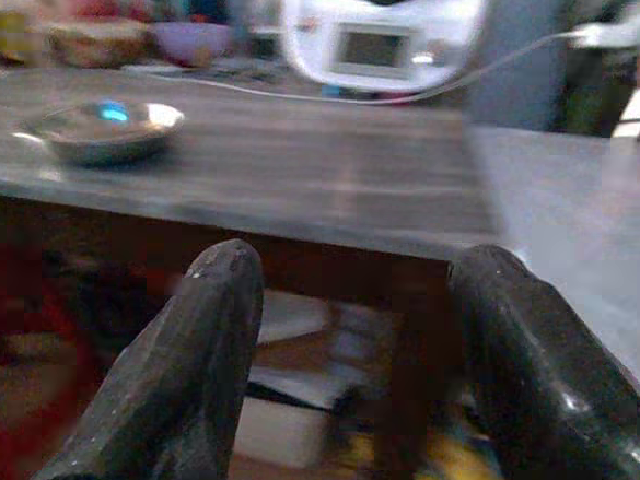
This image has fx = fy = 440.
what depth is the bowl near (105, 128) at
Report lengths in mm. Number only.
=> 435
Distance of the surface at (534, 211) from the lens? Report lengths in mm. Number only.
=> 334
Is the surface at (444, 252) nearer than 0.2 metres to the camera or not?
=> no
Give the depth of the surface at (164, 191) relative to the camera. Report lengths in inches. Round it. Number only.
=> 13
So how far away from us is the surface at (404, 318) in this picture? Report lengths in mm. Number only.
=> 350
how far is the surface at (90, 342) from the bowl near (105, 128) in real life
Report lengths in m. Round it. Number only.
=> 0.69
